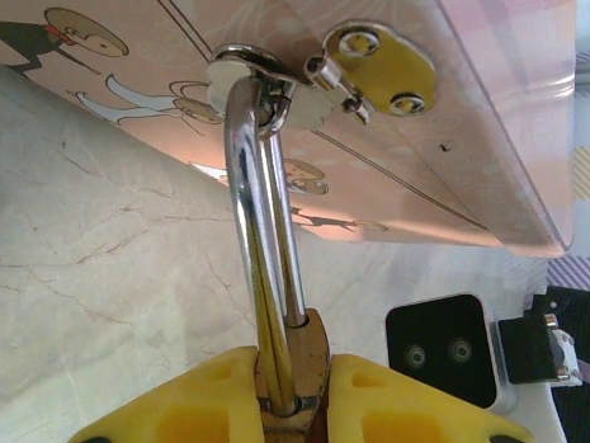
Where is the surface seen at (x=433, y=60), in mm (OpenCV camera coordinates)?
(18, -21, 64)

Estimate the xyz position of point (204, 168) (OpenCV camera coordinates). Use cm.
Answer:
(-2.6, -1.5, 14.3)

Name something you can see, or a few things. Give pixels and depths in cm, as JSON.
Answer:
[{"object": "hasp", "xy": [241, 69], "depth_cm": 6.9}, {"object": "small brass padlock", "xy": [303, 361], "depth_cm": 7.9}]

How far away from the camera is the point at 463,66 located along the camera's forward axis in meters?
0.066

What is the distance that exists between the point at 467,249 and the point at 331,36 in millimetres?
350

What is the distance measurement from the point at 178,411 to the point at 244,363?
17mm

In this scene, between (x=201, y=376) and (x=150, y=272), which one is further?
(x=150, y=272)

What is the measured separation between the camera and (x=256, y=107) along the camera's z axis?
0.068 metres

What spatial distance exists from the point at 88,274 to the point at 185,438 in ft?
0.234

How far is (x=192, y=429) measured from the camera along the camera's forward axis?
72 mm

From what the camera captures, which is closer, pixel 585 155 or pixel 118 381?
pixel 118 381

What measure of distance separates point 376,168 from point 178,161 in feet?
0.220

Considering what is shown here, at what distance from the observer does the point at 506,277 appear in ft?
1.601

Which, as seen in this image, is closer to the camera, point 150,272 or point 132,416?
point 132,416

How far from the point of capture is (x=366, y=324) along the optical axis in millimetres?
258

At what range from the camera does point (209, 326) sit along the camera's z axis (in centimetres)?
16.9

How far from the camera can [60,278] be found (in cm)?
12.4

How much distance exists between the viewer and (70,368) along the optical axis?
129 millimetres
